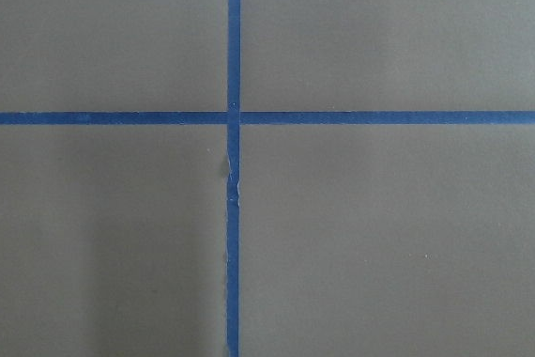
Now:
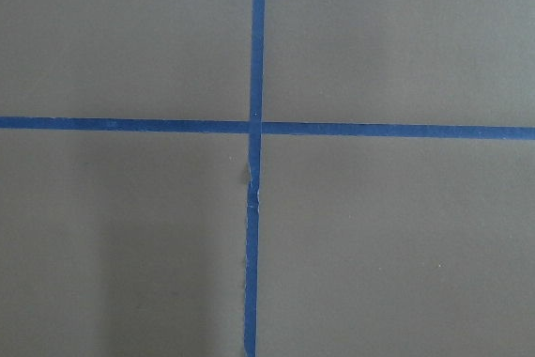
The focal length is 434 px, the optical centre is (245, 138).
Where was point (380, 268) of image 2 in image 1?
[365, 259]
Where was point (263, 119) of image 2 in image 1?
[241, 109]
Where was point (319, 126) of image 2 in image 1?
[300, 115]
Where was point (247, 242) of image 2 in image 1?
[228, 237]
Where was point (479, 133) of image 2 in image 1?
[465, 119]
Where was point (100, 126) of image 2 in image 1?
[73, 120]
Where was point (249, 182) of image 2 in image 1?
[228, 175]
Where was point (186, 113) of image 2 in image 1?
[161, 104]
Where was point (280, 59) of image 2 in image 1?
[258, 46]
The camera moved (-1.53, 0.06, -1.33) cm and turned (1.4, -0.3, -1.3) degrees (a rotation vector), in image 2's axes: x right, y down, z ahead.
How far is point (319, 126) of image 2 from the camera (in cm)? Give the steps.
Match in image 1: (300, 115)
Lens distortion: small
With the camera's turn undone = (300, 115) rotated by (-1.4, 0.3, 1.3) degrees = (303, 127)
Disparity in x = 303 - 319 = -16 px
Pixels from centre = 303 - 245 = 58 px
Depth = (focal length * move right - pixels from centre * move ahead) / disparity = (434 * (-1.53) - 58 * (-1.33)) / (-16) = (-664.02 - (-77.14)) / (-16) = -586.88 / (-16) = 36.7 cm
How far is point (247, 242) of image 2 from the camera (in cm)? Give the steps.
Match in image 1: (228, 237)
Lens distortion: small
With the camera's turn undone = (228, 237) rotated by (-1.4, 0.3, 1.3) degrees = (228, 248)
Disparity in x = 228 - 247 = -19 px
Pixels from centre = 228 - 245 = -17 px
Depth = (focal length * move right - pixels from centre * move ahead) / disparity = (434 * (-1.53) - (-17) * (-1.33)) / (-19) = (-664.02 - 22.61) / (-19) = -686.63 / (-19) = 36.1 cm
